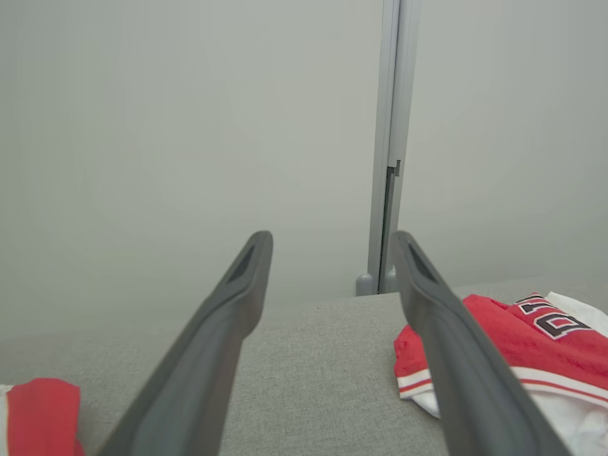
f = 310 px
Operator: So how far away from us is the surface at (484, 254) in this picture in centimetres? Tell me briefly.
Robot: Approximately 70.4 cm.
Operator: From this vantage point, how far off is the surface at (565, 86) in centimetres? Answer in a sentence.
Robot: The surface at (565, 86) sits about 57.9 cm away.
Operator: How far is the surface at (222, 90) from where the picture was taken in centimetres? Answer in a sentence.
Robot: Its depth is about 54.5 cm.
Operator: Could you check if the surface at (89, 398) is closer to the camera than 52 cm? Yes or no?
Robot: yes
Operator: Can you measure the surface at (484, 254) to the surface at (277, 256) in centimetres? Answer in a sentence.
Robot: It's about 49.1 cm.
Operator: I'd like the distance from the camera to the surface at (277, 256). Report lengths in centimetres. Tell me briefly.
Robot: Depth: 65.3 cm.
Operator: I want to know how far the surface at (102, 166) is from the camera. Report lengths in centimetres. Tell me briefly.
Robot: Looks like 57.4 cm.
